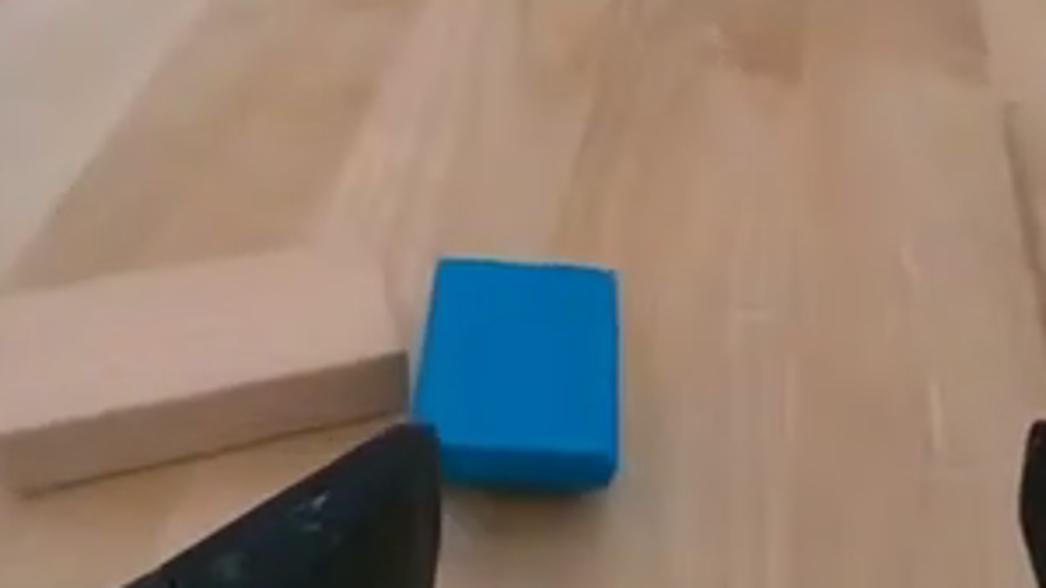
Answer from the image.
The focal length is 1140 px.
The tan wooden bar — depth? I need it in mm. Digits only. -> 170
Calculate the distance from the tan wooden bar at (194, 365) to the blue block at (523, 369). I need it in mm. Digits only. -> 50
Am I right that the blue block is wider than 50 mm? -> No.
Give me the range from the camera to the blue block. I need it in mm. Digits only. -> 166
